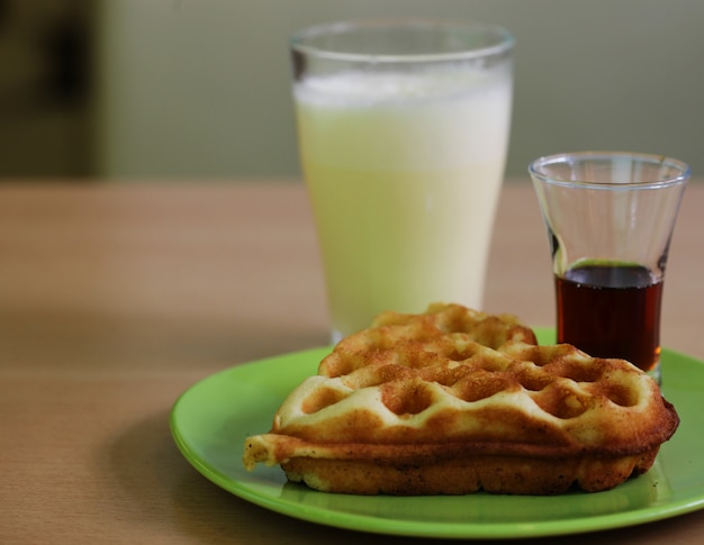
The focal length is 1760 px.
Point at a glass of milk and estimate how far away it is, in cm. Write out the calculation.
Pixel: (403, 159)
Edge pixels: (396, 309), (407, 21)
Size in pixels = sqrt((407 - 396)^2 + (309 - 21)^2) = 288 px
Real size: about 10.5 cm
Distance from the camera = focal length * real size / size in pixels = 1760 * 10.5 / 288 = 64.2 cm
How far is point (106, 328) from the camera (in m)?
0.667
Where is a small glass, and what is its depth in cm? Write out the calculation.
Pixel: (610, 248)
Edge pixels: (603, 152), (616, 356)
Size in pixels = sqrt((616 - 603)^2 + (356 - 152)^2) = 204 px
Real size: about 6.5 cm
Distance from the camera = focal length * real size / size in pixels = 1760 * 6.5 / 204 = 56.1 cm
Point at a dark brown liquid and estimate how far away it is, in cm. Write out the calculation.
Pixel: (611, 312)
Edge pixels: (556, 280), (659, 341)
Size in pixels = sqrt((659 - 556)^2 + (341 - 280)^2) = 120 px
Real size: about 3.8 cm
Distance from the camera = focal length * real size / size in pixels = 1760 * 3.8 / 120 = 55.7 cm
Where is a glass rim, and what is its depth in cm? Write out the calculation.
Pixel: (402, 23)
Edge pixels: (289, 41), (514, 38)
Size in pixels = sqrt((514 - 289)^2 + (41 - 38)^2) = 225 px
Real size: about 8.6 cm
Distance from the camera = focal length * real size / size in pixels = 1760 * 8.6 / 225 = 67.3 cm
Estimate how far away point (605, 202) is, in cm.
54.4
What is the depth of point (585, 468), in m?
0.472
